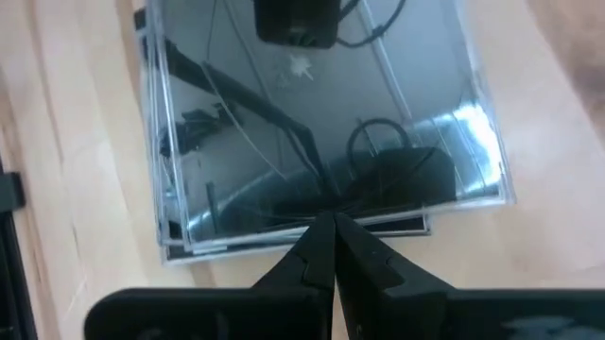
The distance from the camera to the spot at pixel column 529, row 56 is 119 millimeters.
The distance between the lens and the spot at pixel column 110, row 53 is 186 millimeters.
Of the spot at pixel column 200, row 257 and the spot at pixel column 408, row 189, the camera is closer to the spot at pixel column 408, row 189.
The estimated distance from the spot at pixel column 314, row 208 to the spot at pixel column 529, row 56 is 105 millimeters.
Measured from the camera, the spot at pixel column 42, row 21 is 207 millimeters away.
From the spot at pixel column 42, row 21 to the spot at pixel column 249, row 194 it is 200 millimeters.
